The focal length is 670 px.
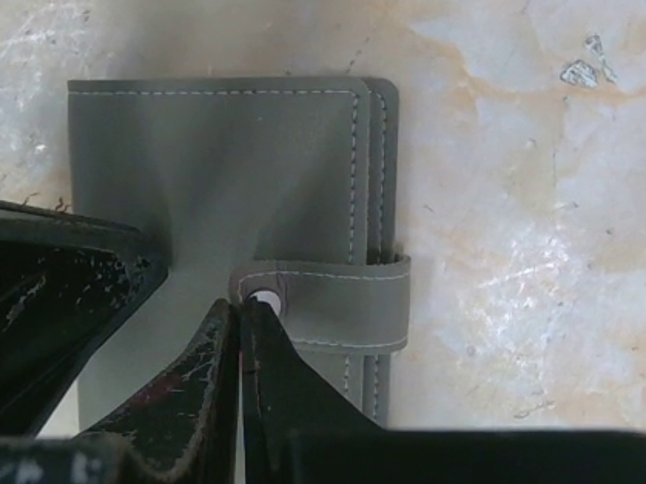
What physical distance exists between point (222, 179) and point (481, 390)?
3.30 inches

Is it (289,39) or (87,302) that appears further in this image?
(289,39)

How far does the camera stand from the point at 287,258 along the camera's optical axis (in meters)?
0.162

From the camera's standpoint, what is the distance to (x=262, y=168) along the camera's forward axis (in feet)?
0.519

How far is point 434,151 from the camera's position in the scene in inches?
6.45

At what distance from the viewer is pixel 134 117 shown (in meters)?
0.161

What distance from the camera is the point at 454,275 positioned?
0.169 meters

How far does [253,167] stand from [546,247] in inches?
2.88

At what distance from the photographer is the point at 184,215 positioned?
0.536ft

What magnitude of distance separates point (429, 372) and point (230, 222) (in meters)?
0.063

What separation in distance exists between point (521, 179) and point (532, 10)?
0.039 meters

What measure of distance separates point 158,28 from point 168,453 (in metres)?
0.124

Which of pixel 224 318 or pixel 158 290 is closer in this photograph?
pixel 224 318

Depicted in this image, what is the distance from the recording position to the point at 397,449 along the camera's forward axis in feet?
0.113

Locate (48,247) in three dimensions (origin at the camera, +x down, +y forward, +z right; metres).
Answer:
(0.001, 0.124, -0.053)

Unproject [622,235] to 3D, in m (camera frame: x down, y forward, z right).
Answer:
(-0.002, 0.164, 0.070)

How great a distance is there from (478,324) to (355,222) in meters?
0.042

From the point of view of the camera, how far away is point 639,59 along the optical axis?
0.515 ft

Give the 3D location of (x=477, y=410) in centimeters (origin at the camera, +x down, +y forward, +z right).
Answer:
(4.3, 17.5, 3.9)

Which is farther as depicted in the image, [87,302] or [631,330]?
[631,330]

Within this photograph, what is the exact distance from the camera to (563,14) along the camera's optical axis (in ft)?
0.513
